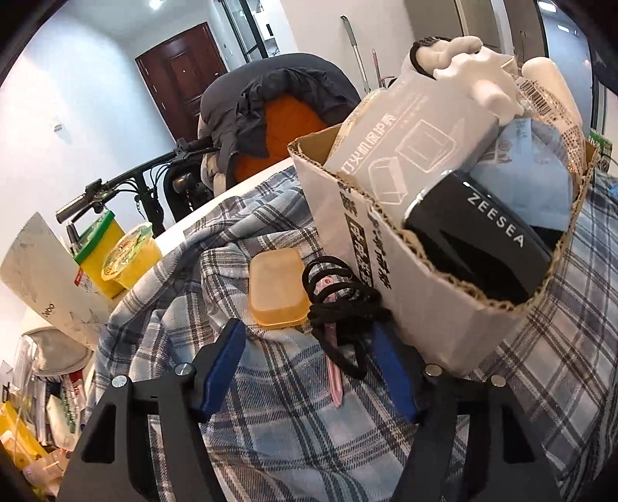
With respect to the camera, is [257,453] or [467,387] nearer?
[467,387]

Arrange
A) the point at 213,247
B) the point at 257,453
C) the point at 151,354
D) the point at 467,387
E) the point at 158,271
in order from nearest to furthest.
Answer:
1. the point at 467,387
2. the point at 257,453
3. the point at 151,354
4. the point at 158,271
5. the point at 213,247

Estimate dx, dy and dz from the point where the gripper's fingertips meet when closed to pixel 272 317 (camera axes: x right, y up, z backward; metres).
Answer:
(-0.023, -0.002, -0.019)

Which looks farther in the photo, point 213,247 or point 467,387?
point 213,247

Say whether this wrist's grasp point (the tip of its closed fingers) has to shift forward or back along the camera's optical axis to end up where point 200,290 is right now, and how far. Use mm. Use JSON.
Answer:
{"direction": "forward", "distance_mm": 57}

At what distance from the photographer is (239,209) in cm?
28.0

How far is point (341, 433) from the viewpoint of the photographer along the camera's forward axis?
0.332 feet

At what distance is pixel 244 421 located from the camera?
0.110 m

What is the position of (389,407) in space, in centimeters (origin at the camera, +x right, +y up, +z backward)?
(4.3, -7.8, -10.3)

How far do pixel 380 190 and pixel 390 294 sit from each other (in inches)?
1.63

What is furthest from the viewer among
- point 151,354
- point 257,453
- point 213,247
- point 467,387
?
point 213,247

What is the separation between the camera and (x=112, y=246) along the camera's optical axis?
232 millimetres

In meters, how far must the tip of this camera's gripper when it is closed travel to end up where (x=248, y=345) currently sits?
0.046

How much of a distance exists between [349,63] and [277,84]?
1.020m

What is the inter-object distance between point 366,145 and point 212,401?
4.29 inches

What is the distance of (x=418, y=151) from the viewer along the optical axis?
69 mm

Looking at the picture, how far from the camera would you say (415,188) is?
0.226 feet

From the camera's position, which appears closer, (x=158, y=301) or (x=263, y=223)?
(x=158, y=301)

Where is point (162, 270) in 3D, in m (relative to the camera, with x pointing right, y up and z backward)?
(-0.122, -0.008, -0.171)

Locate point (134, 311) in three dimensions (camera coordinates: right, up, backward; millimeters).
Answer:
(-152, -44, -162)

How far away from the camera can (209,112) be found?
480mm

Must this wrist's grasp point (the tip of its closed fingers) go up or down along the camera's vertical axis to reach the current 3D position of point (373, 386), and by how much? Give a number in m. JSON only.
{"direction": "down", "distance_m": 0.034}

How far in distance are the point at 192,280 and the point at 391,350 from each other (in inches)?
6.68

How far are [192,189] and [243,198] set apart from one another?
752 millimetres

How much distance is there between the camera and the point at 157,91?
2341 mm

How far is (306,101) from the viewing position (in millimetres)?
518
